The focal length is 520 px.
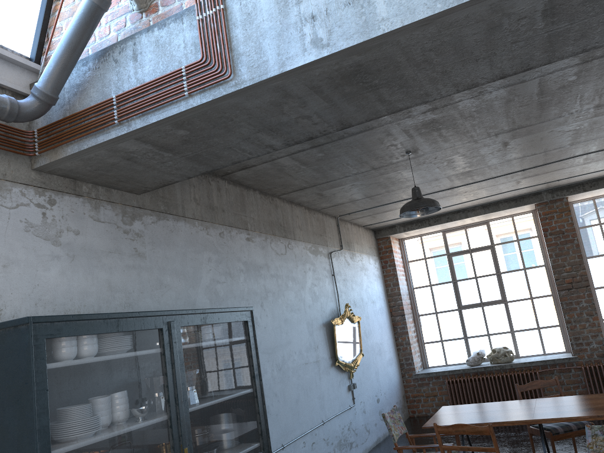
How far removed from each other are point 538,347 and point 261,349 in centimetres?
683

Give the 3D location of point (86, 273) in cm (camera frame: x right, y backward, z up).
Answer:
(-166, -403, -37)

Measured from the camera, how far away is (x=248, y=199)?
657cm

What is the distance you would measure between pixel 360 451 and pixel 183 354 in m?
5.03

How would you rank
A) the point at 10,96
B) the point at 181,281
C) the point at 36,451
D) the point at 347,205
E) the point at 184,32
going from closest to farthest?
1. the point at 36,451
2. the point at 184,32
3. the point at 10,96
4. the point at 181,281
5. the point at 347,205

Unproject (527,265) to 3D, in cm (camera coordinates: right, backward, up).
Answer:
(460, -1067, -79)

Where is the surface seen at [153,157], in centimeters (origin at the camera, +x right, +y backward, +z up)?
(-111, -391, 52)

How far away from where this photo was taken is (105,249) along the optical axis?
4.26 metres

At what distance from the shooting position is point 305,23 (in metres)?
2.92

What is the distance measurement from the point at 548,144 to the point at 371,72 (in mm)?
4725

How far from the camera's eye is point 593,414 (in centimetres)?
462

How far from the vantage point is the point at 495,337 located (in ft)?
35.3

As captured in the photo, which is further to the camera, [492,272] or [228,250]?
[492,272]

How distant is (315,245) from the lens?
26.9ft

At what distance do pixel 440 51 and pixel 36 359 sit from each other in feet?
9.27

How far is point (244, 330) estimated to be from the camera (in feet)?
15.8

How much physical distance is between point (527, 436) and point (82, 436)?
6.82 metres

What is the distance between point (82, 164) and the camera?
3.85 metres

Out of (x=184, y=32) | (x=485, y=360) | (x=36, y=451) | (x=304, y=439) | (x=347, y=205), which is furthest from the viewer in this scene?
(x=485, y=360)

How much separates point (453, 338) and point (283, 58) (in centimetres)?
944

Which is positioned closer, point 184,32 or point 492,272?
point 184,32

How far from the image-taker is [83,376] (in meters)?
3.12
